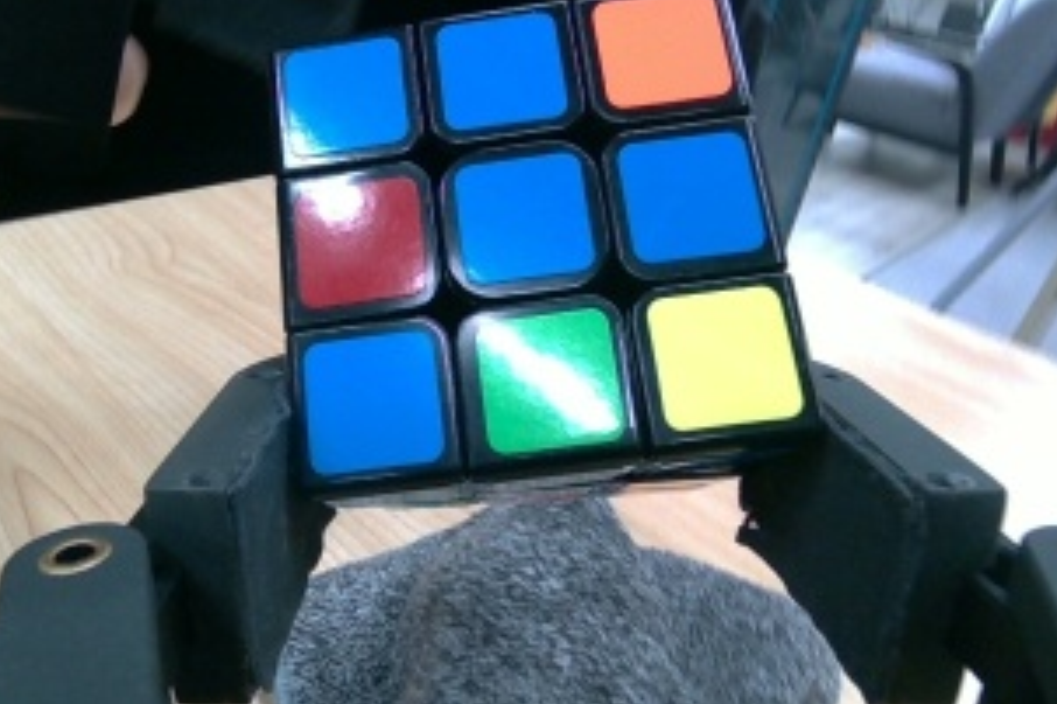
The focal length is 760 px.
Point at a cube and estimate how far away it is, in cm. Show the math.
Pixel: (530, 239)
Endpoints: (283, 286), (772, 217)
Apparent size = √((772 - 283)² + (286 - 217)²) = 494 px
Real size ≈ 5.2 cm
Depth = focal length · real size / apparent size = 760 · 5.2 / 494 = 8.0 cm
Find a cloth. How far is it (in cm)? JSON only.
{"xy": [558, 649], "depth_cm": 16.3}
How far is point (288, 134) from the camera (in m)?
0.087
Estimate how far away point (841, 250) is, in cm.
222.9
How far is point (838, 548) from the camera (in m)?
0.076
